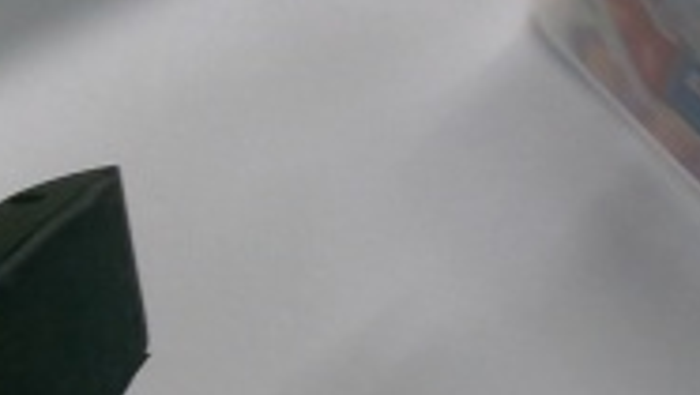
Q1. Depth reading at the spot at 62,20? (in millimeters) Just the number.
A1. 179

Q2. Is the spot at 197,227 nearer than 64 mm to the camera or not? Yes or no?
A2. no

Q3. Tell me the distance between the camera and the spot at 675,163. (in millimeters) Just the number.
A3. 156

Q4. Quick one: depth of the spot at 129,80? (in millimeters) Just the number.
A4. 171

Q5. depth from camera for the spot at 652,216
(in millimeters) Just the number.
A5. 150

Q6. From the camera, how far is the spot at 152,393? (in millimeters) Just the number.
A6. 139

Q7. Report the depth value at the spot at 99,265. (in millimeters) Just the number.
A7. 89

